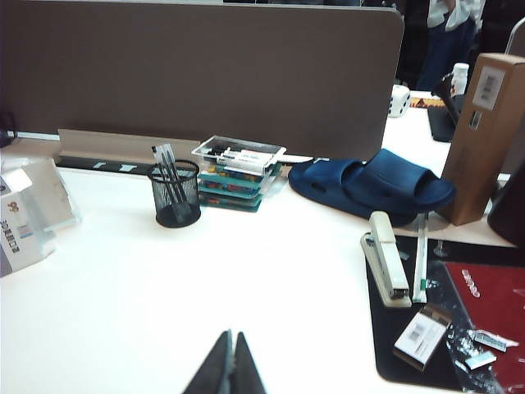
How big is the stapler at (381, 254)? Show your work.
Physical size ≈ 14.5 cm
Endpoints: (370, 217), (398, 307)
Size in the image = √((398 − 370)² + (307 − 217)²) = 94 px
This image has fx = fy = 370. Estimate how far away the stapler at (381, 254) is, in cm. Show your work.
Distance = focal length × physical size ÷ size in the image = 370 × 14.5 ÷ 94 = 57.1 cm
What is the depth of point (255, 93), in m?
0.828
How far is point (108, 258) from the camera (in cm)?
60.2
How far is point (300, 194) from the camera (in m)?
0.779
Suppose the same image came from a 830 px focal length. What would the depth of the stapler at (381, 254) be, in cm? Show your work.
Distance = focal length × physical size ÷ size in the image = 830 × 14.5 ÷ 94 = 128.0 cm
